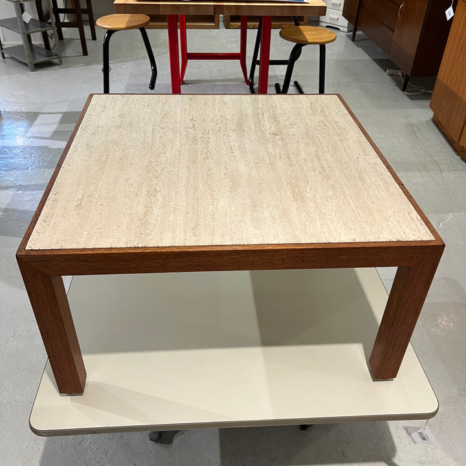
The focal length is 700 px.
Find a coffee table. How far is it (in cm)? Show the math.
Location: (224, 208)
Opposite edges: (36, 211), (418, 208)
Span in pixels = √((418 − 36)² + (211 − 208)²) = 382 px
Physical span ≈ 75.0 cm
Distance from the camera = focal length × physical span / span in pixels = 700 × 75.0 / 382 = 137.4 cm
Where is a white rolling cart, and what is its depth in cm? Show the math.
Location: (230, 353)
Opposite edges: (46, 369), (411, 349)
Span in pixels = √((411 − 46)² + (369 − 349)²) = 366 px
Physical span ≈ 78.8 cm
Distance from the camera = focal length × physical span / span in pixels = 700 × 78.8 / 366 = 150.7 cm
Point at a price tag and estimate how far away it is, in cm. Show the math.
Location: (420, 435)
Opposite edges: (402, 427), (437, 444)
Span in pixels = √((437 − 402)² + (444 − 427)²) = 39 px
Physical span ≈ 9.2 cm
Distance from the camera = focal length × physical span / span in pixels = 700 × 9.2 / 39 = 165.1 cm
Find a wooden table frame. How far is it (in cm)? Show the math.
Location: (226, 257)
Opposite edges: (26, 287), (433, 274)
Span in pixels = √((433 − 26)² + (287 − 274)²) = 407 px
Physical span ≈ 73.8 cm
Distance from the camera = focal length × physical span / span in pixels = 700 × 73.8 / 407 = 126.9 cm
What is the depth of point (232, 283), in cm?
174.6
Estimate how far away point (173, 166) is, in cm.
149.6
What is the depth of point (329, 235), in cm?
128.6
